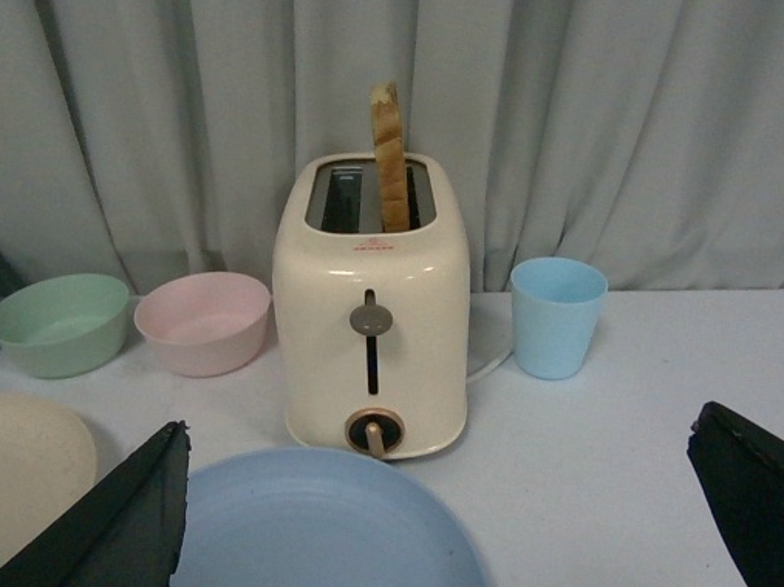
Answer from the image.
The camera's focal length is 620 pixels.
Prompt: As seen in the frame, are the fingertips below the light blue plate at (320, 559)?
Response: No.

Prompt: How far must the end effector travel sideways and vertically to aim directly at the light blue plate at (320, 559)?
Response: The offset is 3.5 centimeters to the left and 25.2 centimeters down.

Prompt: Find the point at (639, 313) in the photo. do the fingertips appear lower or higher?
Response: In the photo, the fingertips appear lower than the point at (639, 313).

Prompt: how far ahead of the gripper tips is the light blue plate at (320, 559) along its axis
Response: 15.8 centimeters ahead.

